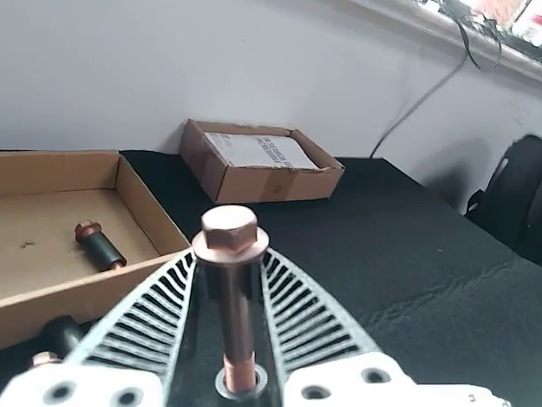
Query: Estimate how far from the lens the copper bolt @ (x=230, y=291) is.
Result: About 11.4 cm.
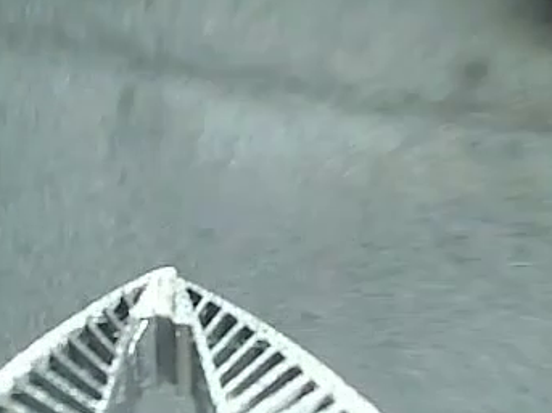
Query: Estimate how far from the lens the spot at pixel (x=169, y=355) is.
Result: About 11.8 cm.
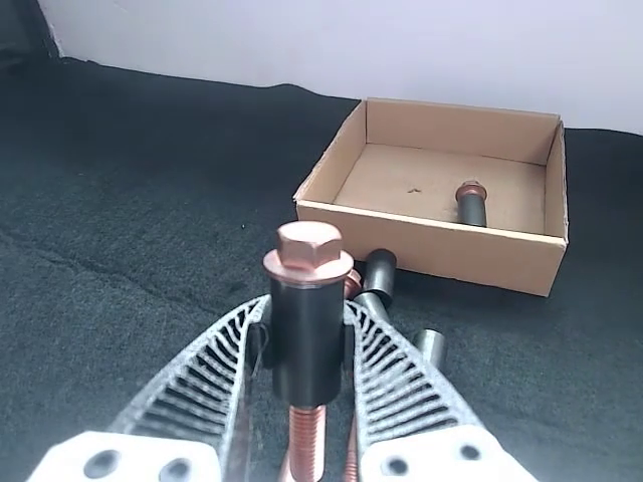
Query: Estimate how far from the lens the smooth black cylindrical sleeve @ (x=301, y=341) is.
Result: About 11.2 cm.
